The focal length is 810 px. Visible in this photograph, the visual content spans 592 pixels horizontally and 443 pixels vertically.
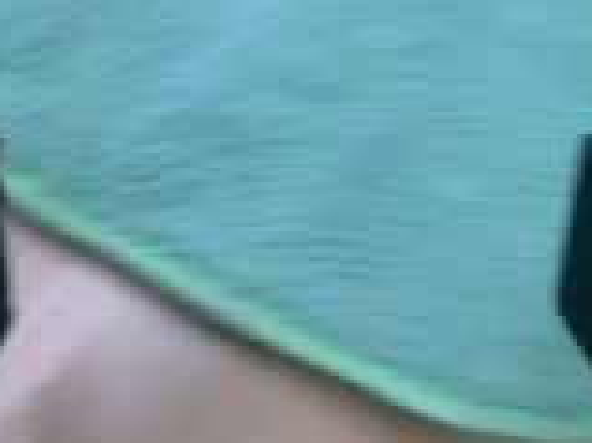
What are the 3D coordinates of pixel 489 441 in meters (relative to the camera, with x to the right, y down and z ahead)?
(0.034, 0.039, 0.147)

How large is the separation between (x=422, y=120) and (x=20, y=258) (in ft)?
0.28

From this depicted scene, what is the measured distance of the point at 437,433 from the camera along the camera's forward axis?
0.478 ft

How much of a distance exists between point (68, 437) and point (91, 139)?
57mm

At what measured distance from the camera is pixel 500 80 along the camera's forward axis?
0.18 metres

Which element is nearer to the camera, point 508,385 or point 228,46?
point 508,385

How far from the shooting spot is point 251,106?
16.7cm

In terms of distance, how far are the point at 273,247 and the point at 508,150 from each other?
0.06 meters

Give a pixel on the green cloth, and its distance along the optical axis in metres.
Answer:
[284, 31], 0.176 metres

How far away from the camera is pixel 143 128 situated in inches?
6.29

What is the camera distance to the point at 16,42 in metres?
0.16

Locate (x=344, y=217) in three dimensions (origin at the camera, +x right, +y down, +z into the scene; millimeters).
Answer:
(9, -1, 160)

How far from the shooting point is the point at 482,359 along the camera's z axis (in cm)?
15.3

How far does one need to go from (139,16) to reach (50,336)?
0.238 ft

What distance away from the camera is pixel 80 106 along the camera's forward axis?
15.9cm

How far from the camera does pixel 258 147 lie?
0.16 m

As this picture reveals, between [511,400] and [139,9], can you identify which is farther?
[139,9]
